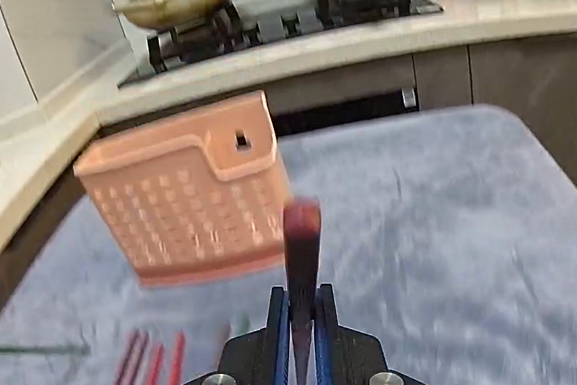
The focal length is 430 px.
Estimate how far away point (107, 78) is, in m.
1.056
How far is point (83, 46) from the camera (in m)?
1.039
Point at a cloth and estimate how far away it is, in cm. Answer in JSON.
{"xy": [439, 257], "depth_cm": 35.2}
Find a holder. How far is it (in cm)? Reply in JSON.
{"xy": [189, 208], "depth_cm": 36.4}
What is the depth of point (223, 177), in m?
0.347
